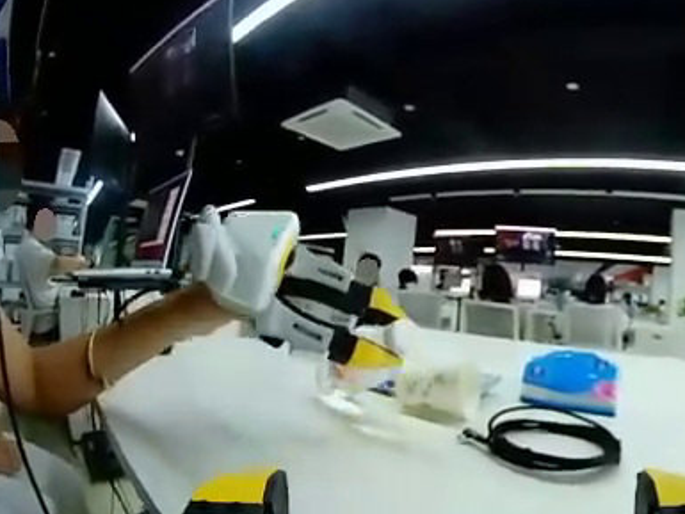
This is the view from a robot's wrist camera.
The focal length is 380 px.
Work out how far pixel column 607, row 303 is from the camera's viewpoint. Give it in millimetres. Approx. 2576 millimetres
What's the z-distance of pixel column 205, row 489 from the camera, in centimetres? Approx. 9.2 centimetres
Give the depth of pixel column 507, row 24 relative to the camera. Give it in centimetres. Approx. 232.6 centimetres
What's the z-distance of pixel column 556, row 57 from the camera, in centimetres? Approx. 251.2 centimetres
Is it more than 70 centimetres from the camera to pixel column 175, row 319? No
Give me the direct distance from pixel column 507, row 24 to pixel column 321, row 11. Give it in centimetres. Approx. 145.5 centimetres
